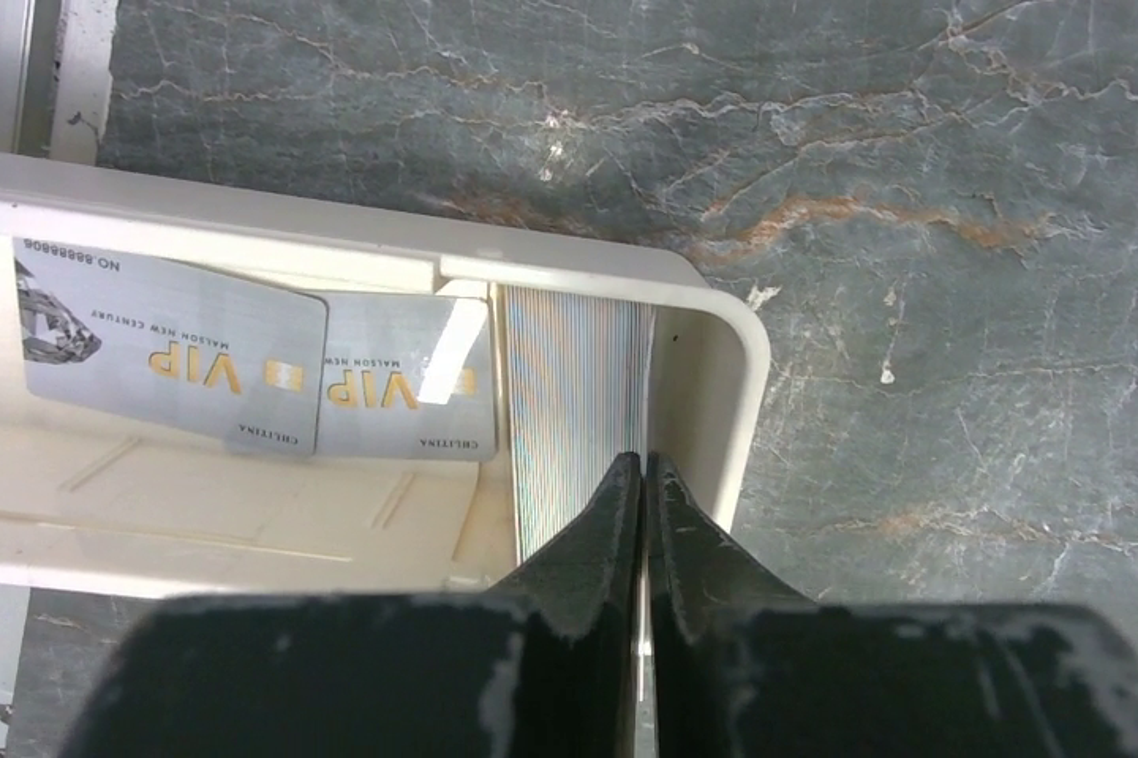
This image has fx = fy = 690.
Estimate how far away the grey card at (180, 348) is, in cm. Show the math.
Physical size ≈ 8.4 cm
Edge pixels: (20, 308), (319, 383)
Size in pixels = sqrt((319 - 20)^2 + (383 - 308)^2) = 308 px
Depth = focal length * physical size / size in pixels = 690 * 8.4 / 308 = 18.8 cm
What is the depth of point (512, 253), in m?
0.150
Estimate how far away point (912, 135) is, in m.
0.184
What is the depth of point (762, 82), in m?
0.179
